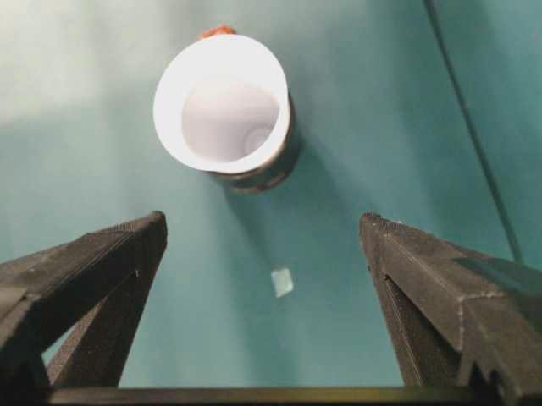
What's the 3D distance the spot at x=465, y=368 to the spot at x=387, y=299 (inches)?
1.7 inches.

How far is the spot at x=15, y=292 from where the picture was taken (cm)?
6.7 centimetres.

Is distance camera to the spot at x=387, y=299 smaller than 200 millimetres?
Yes.

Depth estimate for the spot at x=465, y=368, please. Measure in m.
0.068 metres.

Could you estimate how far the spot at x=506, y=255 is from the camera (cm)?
34.7 centimetres.

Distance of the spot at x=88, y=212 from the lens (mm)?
390 millimetres.

